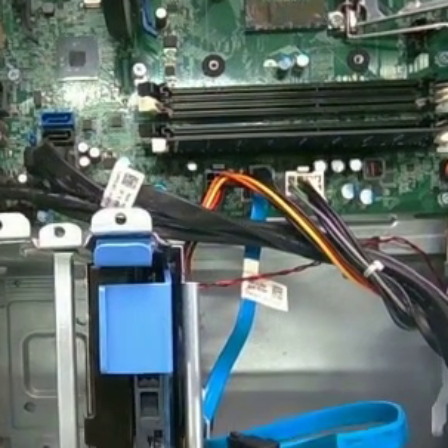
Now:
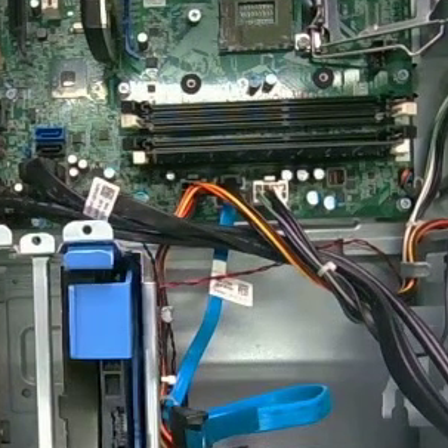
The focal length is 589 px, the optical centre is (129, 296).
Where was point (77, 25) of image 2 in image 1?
[88, 0]
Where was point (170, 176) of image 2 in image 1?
[192, 167]
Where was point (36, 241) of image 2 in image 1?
[59, 233]
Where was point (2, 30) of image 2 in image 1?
[3, 4]
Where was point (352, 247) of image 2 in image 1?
[390, 246]
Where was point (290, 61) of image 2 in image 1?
[322, 41]
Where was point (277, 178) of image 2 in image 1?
[310, 169]
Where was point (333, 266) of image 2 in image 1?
[380, 266]
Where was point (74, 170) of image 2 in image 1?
[85, 160]
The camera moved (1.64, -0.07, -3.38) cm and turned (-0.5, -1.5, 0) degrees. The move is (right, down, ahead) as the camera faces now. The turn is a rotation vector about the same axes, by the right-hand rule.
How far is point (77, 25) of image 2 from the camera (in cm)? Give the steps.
In image 1: (88, 0)
Lens distortion: small
Without the rotation = (88, 0) rotated by (0.5, 1.5, 0) degrees = (103, -6)
Disparity in y = -6 - 25 = -31 px
Pixels from centre = -6 - 296 = -302 px
Depth = (focal length * move down - pixels from centre * move ahead) / disparity = (589 * (-0.07) - (-302) * (-3.38)) / (-31) = (-41.23 - 1020.76) / (-31) = -1061.99 / (-31) = 34.3 cm
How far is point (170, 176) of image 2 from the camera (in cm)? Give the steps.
In image 1: (192, 167)
Lens distortion: small
Without the rotation = (192, 167) rotated by (0.5, 1.5, 0) degrees = (208, 161)
Disparity in x = 208 - 170 = 38 px
Pixels from centre = 208 - 129 = 79 px
Depth = (focal length * move right - pixels from centre * move ahead) / disparity = (589 * 1.64 - 79 * (-3.38)) / 38 = (965.96 - (-267.02)) / 38 = 1232.98 / 38 = 32.4 cm
